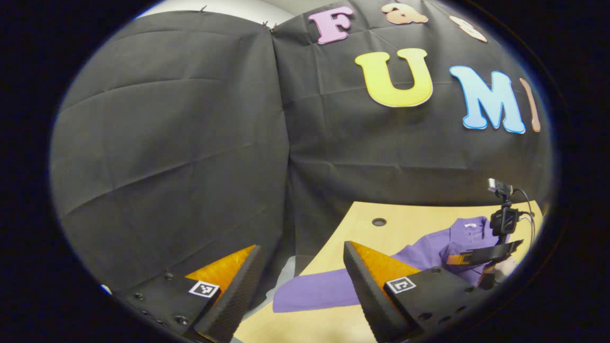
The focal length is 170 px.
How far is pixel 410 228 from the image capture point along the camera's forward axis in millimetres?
489

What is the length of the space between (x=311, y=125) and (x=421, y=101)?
611 mm

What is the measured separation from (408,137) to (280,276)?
4.520 feet

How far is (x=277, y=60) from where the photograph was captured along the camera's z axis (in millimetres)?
958

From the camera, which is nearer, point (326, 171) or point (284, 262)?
point (326, 171)

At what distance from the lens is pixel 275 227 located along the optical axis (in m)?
0.923

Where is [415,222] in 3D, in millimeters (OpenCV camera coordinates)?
(425, 224, 513)

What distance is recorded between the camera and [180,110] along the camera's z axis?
1.660ft

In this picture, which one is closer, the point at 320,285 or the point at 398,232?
the point at 320,285

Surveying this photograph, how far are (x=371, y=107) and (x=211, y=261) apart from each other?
3.625ft

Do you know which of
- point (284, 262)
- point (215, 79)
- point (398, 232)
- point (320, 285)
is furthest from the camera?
point (284, 262)

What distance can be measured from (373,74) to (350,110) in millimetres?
256

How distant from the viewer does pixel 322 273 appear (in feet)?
1.243

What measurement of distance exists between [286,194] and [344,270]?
0.707 metres

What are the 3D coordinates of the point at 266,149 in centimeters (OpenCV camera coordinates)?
(-21.3, -13.6, 89.3)

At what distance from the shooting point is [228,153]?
2.327 feet

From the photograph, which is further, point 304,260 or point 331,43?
point 304,260

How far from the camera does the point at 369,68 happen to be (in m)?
0.655

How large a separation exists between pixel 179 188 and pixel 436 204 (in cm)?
109.3

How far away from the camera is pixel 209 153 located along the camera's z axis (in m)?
0.632

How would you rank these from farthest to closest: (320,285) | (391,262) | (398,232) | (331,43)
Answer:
(331,43) > (398,232) > (320,285) > (391,262)

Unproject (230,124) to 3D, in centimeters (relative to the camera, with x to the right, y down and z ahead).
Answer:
(-35.7, -25.5, 71.5)

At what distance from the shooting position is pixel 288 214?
1068mm
